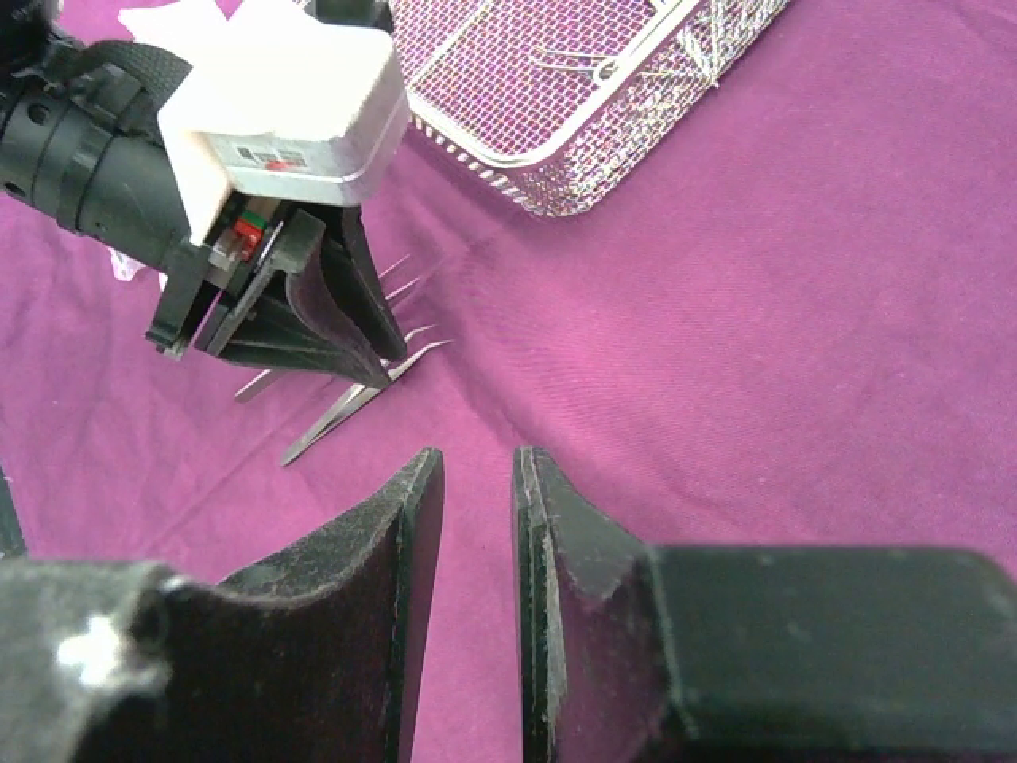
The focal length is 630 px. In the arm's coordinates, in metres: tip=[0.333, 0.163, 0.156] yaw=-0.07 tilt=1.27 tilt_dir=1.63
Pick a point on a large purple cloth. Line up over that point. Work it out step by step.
Large purple cloth: pixel (760, 350)
Spot straight below the gripper: (601, 530)
Error right in the picture ≈ 0.074 m
Error up in the picture ≈ 0.071 m
Picture right, in the arm's axes = (cos(yaw), sin(yaw)) = (cos(-0.07), sin(-0.07)) = (0.998, -0.070)
Picture up, in the arm's axes = (-sin(yaw), cos(yaw)) = (0.070, 0.998)
Move = error right * picture right + error up * picture up = 0.074 * (0.998, -0.070) + 0.071 * (0.070, 0.998) = (0.079, 0.066) m
Goal = tip + move = (0.333, 0.163) + (0.079, 0.066) = (0.412, 0.229) m
Length of the move = sqrt(0.079^2 + 0.066^2) = 0.103 m
Already lined up (within 0.02 m)? 0.103 >= 0.02, so no
